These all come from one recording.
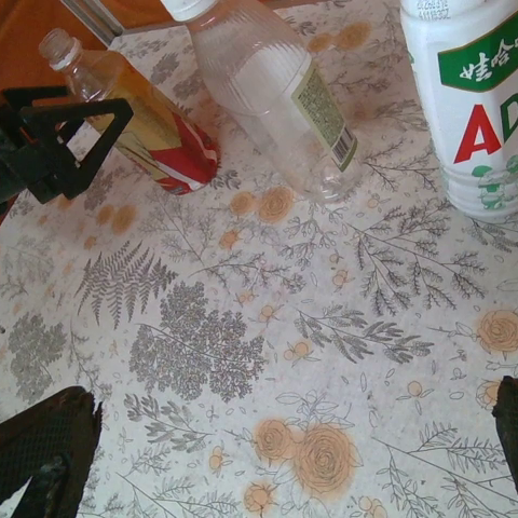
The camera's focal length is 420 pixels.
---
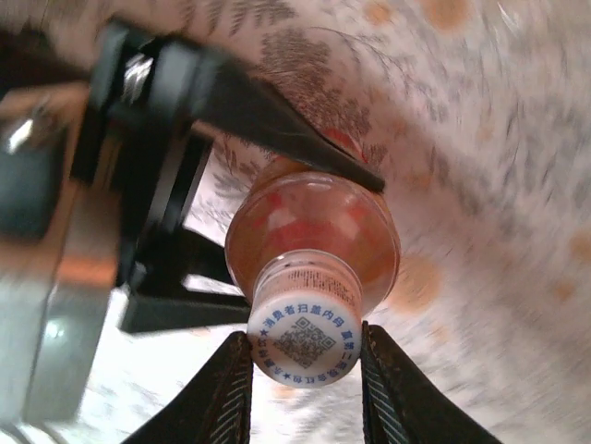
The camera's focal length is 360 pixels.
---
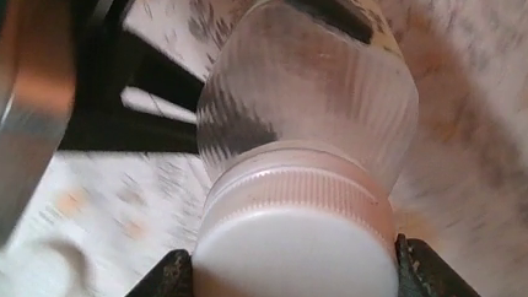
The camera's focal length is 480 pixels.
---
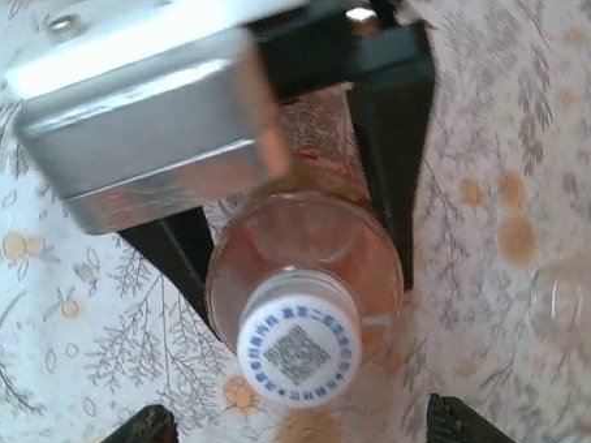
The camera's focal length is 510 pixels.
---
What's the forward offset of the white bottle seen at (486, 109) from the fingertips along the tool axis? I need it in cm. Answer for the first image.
13.8 cm

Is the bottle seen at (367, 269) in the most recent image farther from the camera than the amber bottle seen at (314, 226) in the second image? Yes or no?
Yes

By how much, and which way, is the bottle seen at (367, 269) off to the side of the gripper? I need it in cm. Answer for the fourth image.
2.2 cm to the right

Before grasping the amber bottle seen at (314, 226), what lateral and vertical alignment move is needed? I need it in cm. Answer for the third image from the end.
0.3 cm to the right, 2.0 cm up

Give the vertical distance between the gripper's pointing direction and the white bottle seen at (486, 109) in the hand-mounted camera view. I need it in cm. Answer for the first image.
4.8 cm up

